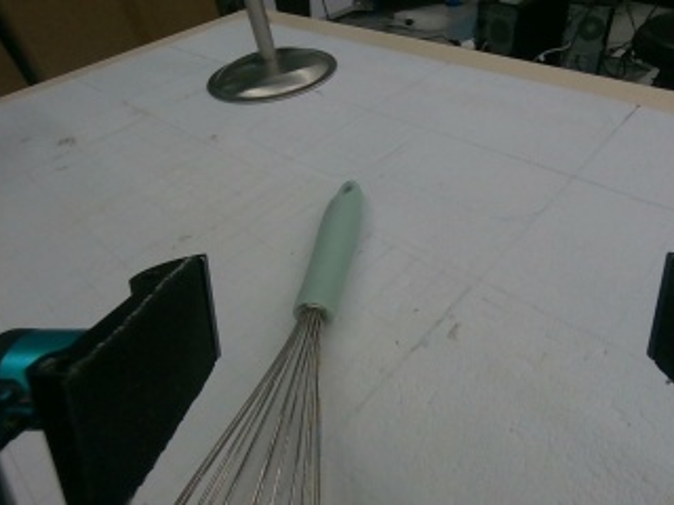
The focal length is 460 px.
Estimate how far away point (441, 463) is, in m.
0.188
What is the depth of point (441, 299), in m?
0.252
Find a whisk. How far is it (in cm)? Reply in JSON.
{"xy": [264, 457], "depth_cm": 19.8}
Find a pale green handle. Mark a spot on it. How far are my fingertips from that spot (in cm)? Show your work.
Where the fingertips would meet: pixel (418, 287), depth ≈ 11.2 cm
Pale green handle: pixel (342, 221), depth ≈ 28.3 cm
Forward = object depth − fingertip depth = 28.3 − 11.2 = 17.1 cm
Right of the fingertips ≈ -3.3 cm
Down from the fingertips ≈ -2.8 cm
Straight-line distance = √(forward² + right² + down²) = √(17.1² + (-3.3)² + (-2.8)²) = 17.6 cm
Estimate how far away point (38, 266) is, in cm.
31.0
